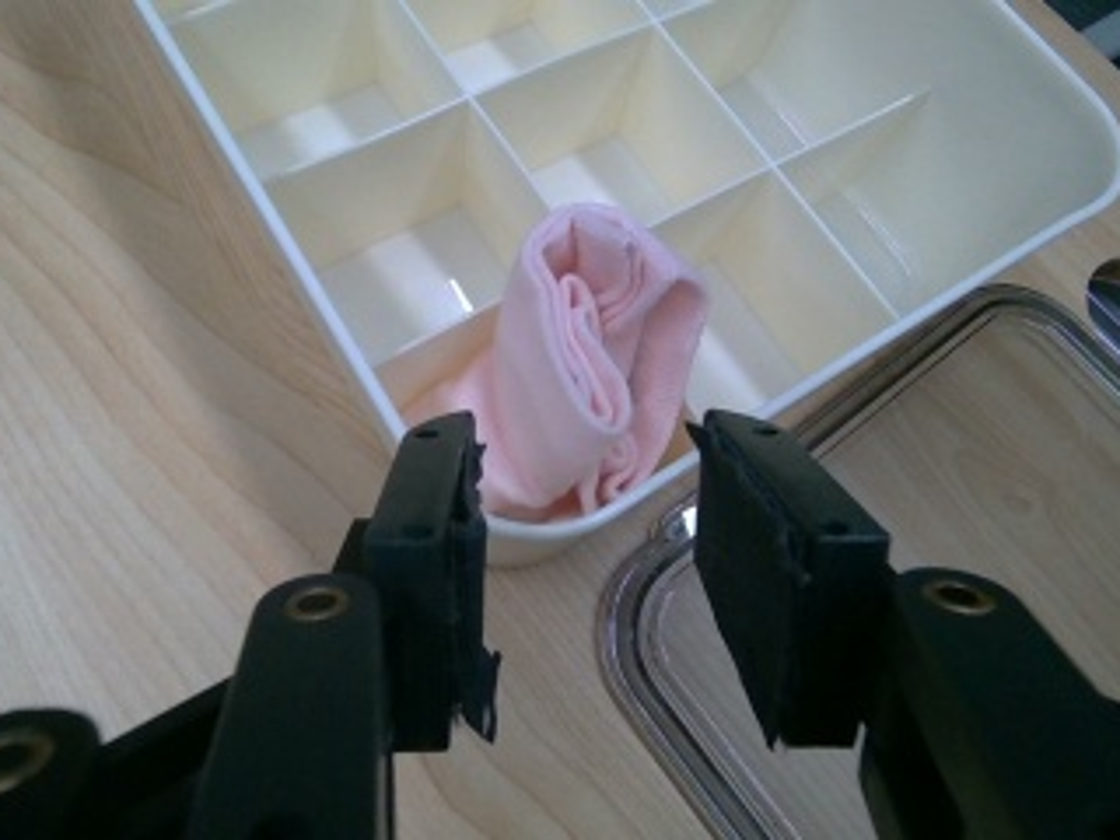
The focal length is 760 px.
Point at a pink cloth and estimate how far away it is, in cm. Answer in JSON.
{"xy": [572, 386], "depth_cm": 16.0}
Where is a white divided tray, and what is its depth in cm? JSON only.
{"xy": [855, 148], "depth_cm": 23.2}
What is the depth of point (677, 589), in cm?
21.4
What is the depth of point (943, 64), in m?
0.219
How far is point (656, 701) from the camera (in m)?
0.203
